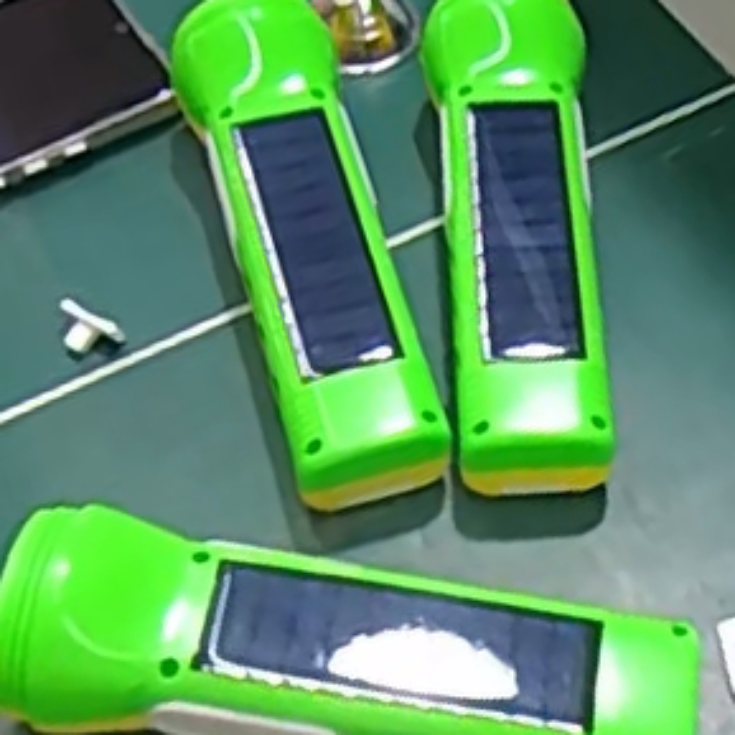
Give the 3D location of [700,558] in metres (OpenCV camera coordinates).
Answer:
(0.089, 0.051, 0.399)

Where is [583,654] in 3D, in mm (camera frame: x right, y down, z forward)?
(52, 68, 357)

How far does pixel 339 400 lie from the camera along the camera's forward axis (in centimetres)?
39.9

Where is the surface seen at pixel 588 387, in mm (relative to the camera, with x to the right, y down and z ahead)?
(59, 5, 397)

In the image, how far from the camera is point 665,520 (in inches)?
16.06

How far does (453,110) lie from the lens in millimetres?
456

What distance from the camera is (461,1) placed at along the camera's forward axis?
463 millimetres

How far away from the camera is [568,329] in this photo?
0.407m

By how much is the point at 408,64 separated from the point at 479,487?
0.174 m

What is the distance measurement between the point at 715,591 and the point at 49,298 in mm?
214

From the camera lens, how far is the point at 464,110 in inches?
17.83

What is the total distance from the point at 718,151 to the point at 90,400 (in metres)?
0.218

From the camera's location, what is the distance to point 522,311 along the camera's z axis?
0.413 metres

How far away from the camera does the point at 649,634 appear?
1.179 ft

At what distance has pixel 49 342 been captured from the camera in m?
0.449
